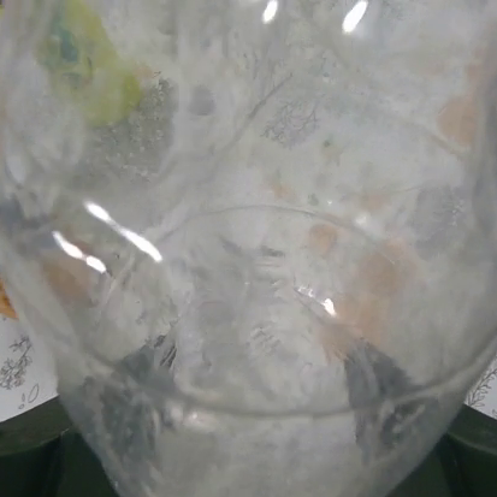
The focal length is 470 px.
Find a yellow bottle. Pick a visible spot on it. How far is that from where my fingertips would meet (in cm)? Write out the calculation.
Where the fingertips would meet: at (260, 350), depth ≈ 14.9 cm
Yellow bottle: at (88, 72), depth ≈ 31.5 cm
Forward = object depth − fingertip depth = 31.5 − 14.9 = 16.6 cm
Right of the fingertips ≈ -11.7 cm
Down from the fingertips ≈ -16.6 cm
Total distance = √(forward² + right² + down²) = √(16.6² + (-11.7)² + (-16.6)²) = 26.2 cm
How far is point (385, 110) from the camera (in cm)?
30.2
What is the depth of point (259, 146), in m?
0.308
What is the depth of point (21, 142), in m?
0.312
